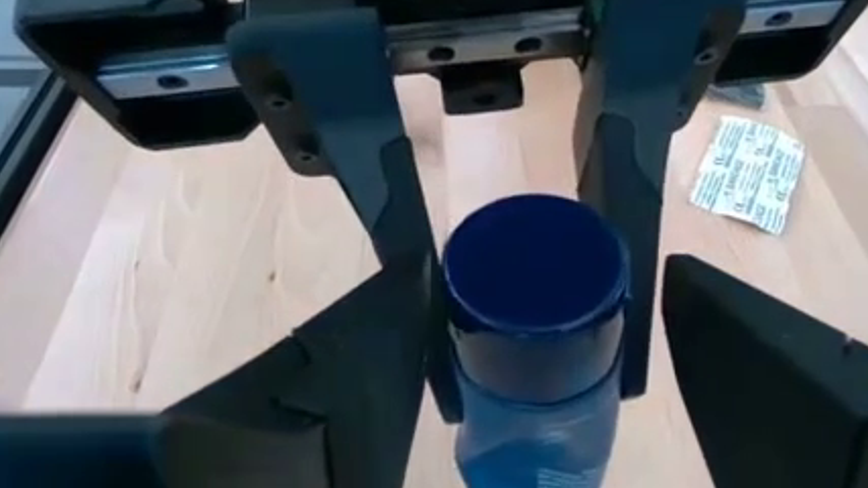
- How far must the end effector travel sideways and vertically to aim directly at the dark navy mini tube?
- Needs 0.2in left and 0.3in up to point at the dark navy mini tube.
